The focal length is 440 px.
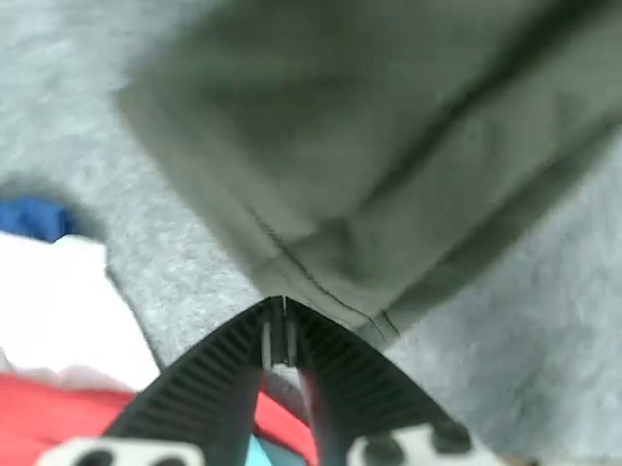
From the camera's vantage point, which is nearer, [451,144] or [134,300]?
[451,144]

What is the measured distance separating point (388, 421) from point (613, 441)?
22.4cm

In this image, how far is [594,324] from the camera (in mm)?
212

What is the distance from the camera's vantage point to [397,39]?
0.549 ft

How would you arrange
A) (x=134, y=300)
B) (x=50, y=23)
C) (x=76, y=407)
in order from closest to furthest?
(x=50, y=23) → (x=76, y=407) → (x=134, y=300)

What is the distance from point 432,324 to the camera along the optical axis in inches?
8.39

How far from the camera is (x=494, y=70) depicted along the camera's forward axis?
0.171 metres

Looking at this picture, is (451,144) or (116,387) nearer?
(451,144)

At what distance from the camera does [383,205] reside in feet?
0.629

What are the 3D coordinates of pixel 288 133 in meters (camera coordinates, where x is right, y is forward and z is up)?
(-0.009, 0.181, 0.041)

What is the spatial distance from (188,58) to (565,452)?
0.885 ft

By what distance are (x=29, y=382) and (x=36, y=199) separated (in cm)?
7.6

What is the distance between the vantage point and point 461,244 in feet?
0.649

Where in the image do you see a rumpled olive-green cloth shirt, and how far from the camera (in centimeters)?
[388, 145], 18.2 centimeters

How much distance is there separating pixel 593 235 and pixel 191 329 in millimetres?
190

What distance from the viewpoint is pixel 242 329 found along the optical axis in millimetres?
114

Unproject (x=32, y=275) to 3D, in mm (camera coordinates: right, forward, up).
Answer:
(-114, 181, -17)

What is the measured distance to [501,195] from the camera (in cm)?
18.9
